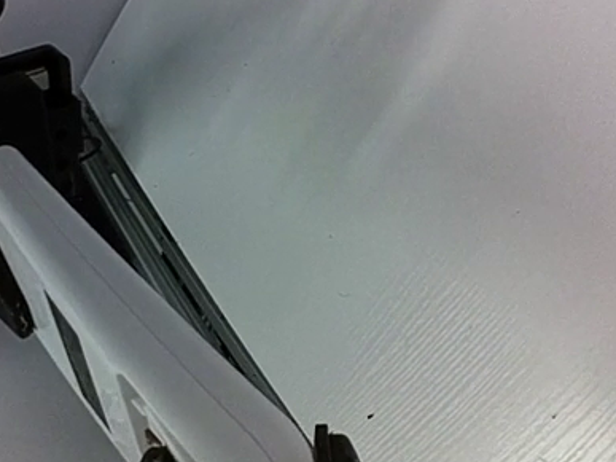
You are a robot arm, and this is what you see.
[request] Could you estimate how far the point at (26, 277) is from the camera? [centimeters]
[reply] 11.9 centimeters.
[request] the depth at the point at (237, 321)? [centimeters]
[reply] 39.8 centimeters.
[request] Does the point at (196, 140) or the point at (411, 140) sit farther from the camera?
[reply] The point at (196, 140).
[request] depth from camera for the point at (389, 59)
[centimeters]
[reply] 34.7 centimeters.
[request] How far back from the lens is the point at (31, 274)? [centimeters]
[reply] 11.4 centimeters.
[request] Give me the depth of the point at (244, 110). [centimeters]
[reply] 42.5 centimeters.
